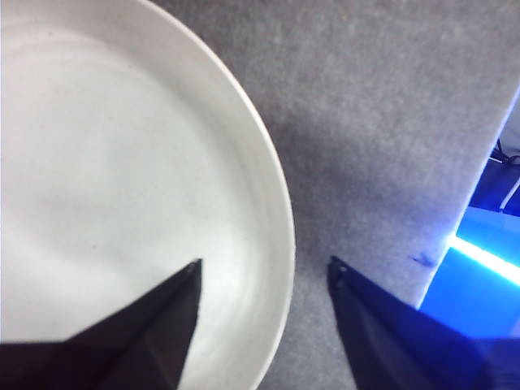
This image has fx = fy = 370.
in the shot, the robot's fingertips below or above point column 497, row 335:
Above
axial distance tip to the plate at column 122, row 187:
0.051 metres
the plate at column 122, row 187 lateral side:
Left
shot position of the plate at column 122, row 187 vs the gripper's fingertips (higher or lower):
Higher
